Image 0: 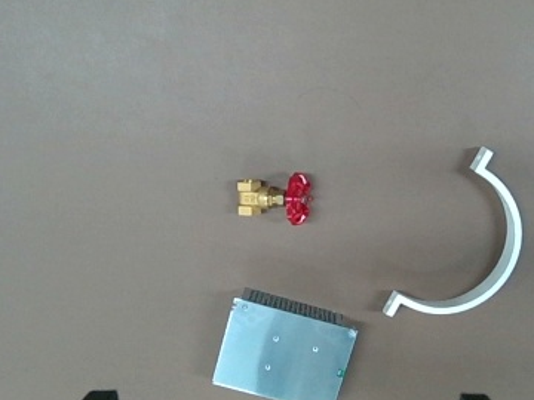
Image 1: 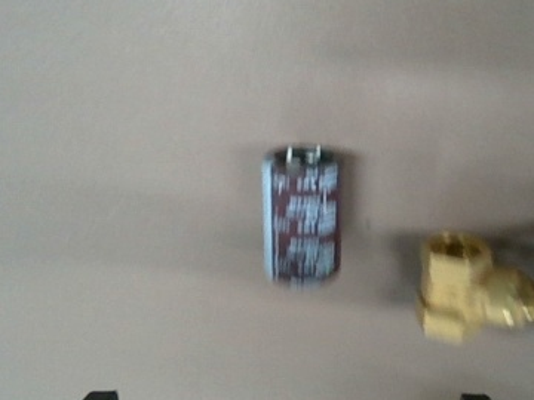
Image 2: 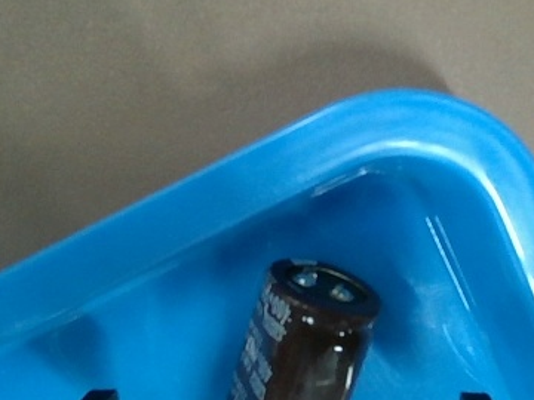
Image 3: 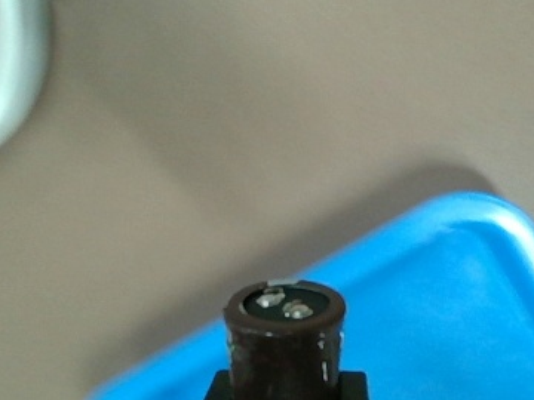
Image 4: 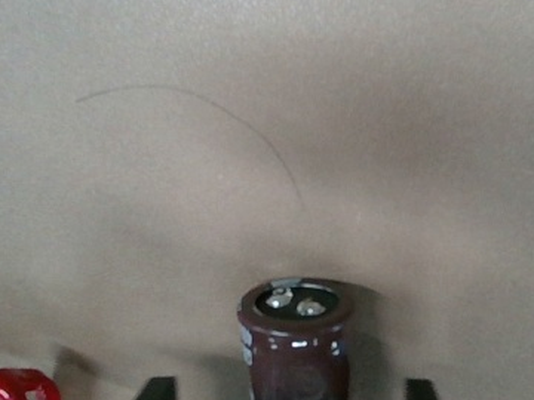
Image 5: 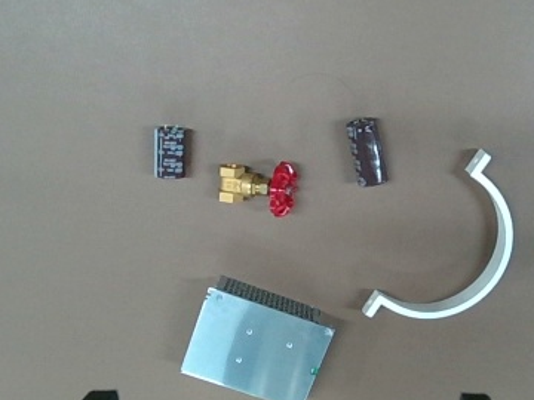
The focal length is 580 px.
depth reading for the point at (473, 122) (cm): 54.1
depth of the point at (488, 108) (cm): 53.7
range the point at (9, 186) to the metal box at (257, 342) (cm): 29.0
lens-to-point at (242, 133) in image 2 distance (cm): 14.8
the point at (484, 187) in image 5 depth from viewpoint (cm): 55.4
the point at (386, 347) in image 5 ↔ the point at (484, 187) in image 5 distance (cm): 19.7
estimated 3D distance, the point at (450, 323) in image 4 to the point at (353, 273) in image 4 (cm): 3.0
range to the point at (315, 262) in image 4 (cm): 15.7
